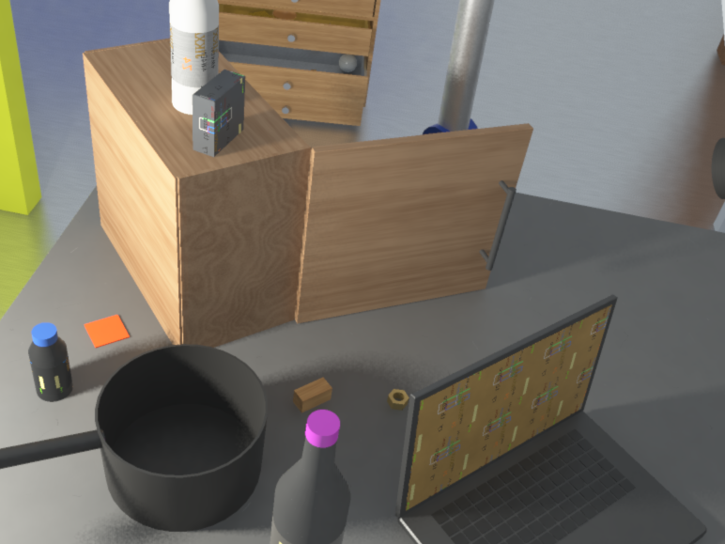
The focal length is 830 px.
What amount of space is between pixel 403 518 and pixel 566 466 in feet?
0.800

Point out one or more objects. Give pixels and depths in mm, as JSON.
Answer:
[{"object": "nut", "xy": [399, 396], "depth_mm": 1174}, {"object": "block", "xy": [312, 395], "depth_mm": 1132}, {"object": "pot", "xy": [170, 435], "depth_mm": 1078}, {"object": "tile", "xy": [106, 331], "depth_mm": 1201}]

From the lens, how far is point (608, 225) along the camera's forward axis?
61.42 inches

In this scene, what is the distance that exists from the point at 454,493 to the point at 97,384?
0.501 meters

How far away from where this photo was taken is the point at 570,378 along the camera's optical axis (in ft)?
3.632

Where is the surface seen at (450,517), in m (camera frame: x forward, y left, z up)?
(1.029, -0.109, -0.304)

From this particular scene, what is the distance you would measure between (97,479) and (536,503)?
55.3cm

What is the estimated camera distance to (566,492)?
107.8 centimetres

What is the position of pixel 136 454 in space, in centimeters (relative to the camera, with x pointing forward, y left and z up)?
(105.0, 28.7, -23.1)

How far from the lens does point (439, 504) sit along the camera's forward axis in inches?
41.01

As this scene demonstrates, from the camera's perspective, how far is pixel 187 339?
1.165 meters

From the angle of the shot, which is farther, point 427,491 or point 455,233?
point 455,233

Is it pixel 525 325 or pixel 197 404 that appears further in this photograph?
pixel 525 325

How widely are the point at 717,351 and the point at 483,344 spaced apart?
1.274 ft

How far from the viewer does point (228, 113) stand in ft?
3.336

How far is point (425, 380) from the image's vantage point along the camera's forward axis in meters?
1.210

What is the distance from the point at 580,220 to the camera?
1561 mm

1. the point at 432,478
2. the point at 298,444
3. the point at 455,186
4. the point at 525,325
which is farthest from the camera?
the point at 525,325
